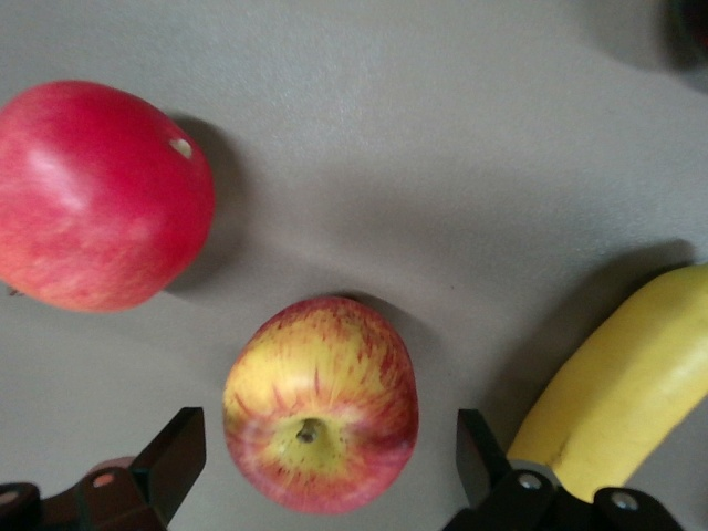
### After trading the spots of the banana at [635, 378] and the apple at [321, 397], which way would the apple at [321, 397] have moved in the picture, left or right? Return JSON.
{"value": "right"}

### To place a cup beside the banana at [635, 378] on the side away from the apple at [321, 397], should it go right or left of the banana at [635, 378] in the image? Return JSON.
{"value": "right"}

